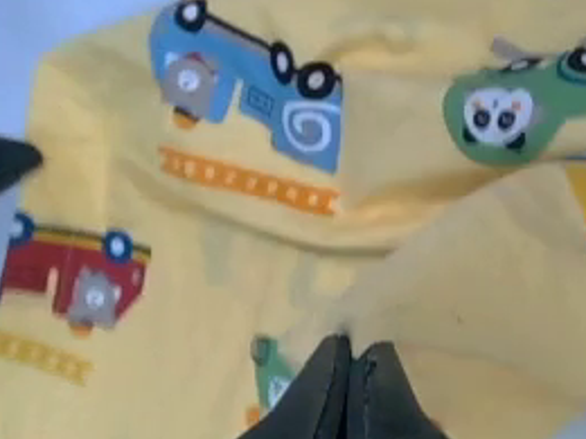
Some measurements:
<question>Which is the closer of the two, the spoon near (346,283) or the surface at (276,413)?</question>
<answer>Not visible</answer>
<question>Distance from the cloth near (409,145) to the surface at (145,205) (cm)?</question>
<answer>About 15.6 centimeters</answer>
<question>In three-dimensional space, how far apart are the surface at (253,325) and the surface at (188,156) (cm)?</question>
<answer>About 8.7 centimeters</answer>
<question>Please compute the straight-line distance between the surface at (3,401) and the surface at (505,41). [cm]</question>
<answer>About 33.2 centimeters</answer>
